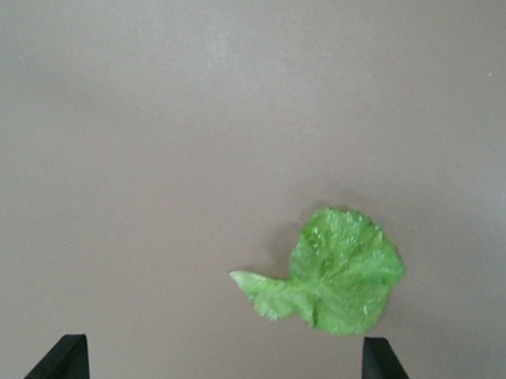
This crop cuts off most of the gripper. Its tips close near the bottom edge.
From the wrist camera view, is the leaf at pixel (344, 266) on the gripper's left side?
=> no
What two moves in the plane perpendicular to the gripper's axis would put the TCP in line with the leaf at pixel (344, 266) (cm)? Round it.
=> right: 10 centimetres and down: 4 centimetres
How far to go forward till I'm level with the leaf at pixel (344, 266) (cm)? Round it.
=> 29 centimetres
